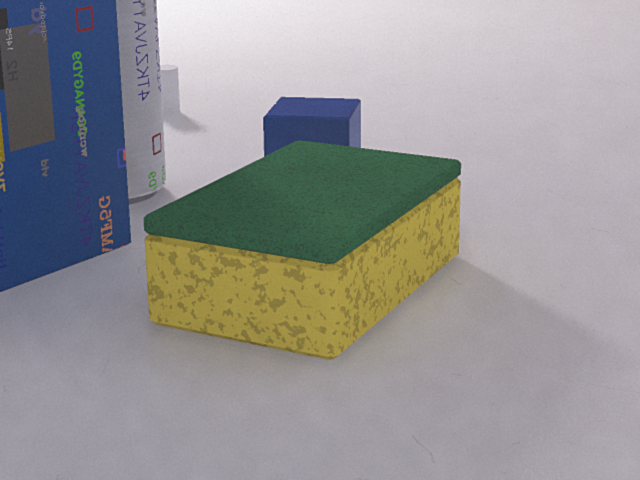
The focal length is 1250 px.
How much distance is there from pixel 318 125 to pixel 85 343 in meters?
0.173

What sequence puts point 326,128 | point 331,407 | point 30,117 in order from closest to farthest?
point 331,407 < point 30,117 < point 326,128

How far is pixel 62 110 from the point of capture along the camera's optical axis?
45.7 cm

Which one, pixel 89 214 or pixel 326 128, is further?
pixel 326 128

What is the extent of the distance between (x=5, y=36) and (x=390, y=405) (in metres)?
0.186

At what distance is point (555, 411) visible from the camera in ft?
1.177

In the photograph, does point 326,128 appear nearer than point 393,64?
Yes

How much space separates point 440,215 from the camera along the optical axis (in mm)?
456

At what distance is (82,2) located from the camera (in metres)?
0.454

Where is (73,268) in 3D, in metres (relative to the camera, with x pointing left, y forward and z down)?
(0.093, 0.474, 0.011)

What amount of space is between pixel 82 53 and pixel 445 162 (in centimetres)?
14.0

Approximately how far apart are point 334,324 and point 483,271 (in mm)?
98

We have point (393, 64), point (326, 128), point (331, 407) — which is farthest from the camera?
point (393, 64)

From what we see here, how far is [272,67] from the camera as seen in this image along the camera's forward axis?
2.726 feet

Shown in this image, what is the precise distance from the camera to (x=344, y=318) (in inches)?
15.43

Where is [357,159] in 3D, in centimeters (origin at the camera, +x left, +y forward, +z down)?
(-1.4, 47.1, -3.0)

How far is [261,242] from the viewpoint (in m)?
0.389

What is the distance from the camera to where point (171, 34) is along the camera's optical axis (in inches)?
37.56

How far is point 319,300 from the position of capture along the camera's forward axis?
38.6 cm

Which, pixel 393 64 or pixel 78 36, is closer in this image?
pixel 78 36

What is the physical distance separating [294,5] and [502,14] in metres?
0.182

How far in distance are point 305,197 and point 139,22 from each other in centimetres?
14.4

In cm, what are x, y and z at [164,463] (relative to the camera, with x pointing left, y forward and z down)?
(4.1, 33.3, 5.9)
